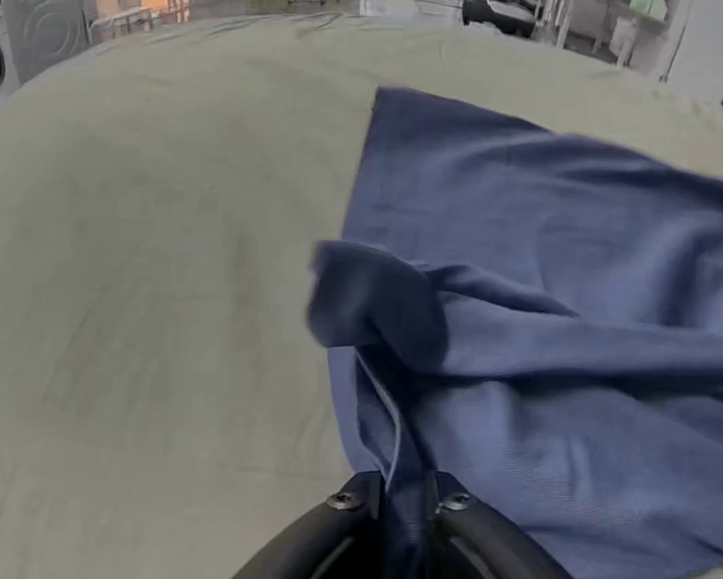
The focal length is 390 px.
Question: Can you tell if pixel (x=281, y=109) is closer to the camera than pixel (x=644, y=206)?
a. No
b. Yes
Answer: a

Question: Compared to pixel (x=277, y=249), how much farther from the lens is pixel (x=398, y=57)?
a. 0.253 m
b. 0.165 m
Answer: a

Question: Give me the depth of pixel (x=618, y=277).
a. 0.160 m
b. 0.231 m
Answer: a

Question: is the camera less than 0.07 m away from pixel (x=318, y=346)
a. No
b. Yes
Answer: a

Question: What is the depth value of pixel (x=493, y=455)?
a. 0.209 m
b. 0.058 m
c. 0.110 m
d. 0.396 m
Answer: c

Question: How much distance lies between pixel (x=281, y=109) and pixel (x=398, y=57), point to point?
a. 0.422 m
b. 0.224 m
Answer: b

